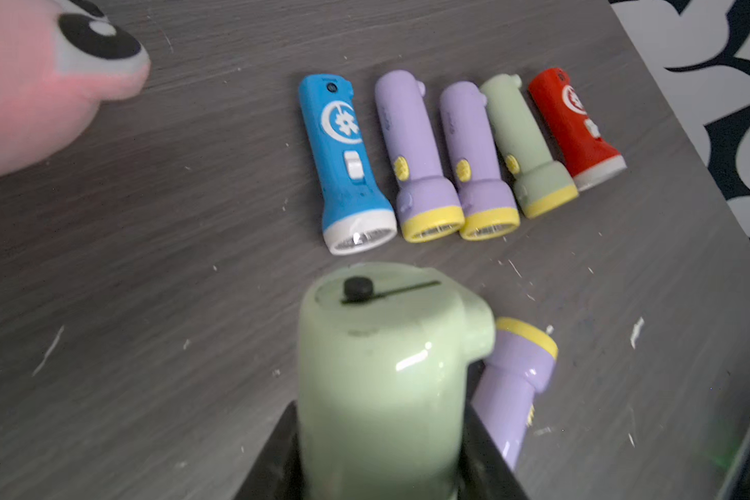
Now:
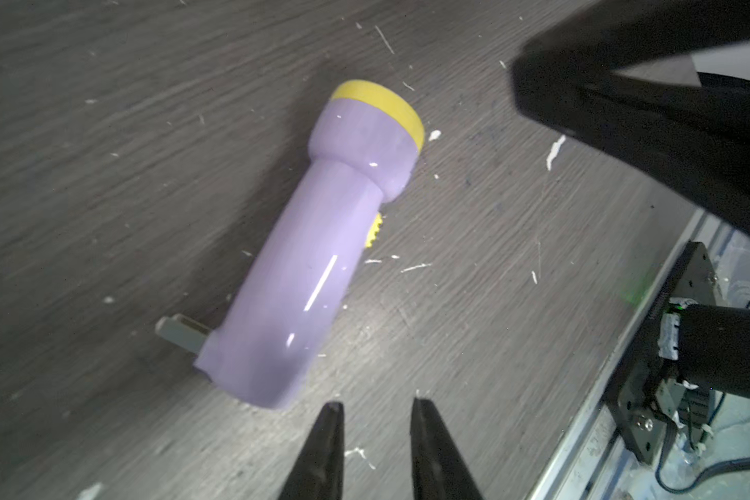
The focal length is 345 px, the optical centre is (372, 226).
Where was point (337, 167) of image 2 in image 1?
[510, 376]
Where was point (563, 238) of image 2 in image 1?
[652, 405]
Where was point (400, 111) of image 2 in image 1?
[543, 340]
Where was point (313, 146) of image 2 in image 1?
[491, 358]
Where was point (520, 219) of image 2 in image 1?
[615, 390]
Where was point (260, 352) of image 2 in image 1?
hidden
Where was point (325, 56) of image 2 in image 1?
[482, 285]
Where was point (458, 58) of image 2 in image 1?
[560, 271]
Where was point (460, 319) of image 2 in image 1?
[578, 474]
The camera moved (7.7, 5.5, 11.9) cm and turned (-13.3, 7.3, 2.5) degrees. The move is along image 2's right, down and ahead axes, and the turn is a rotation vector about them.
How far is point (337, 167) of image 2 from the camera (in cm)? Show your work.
Same point in image 1: (510, 376)
Lens distortion: small, but non-square pixels can throw off triangulation
Estimated depth ≈ 13.5 cm
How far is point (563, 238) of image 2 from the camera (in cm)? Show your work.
Same point in image 1: (652, 405)
Lens distortion: small, but non-square pixels can throw off triangulation
Estimated depth ≈ 25.4 cm
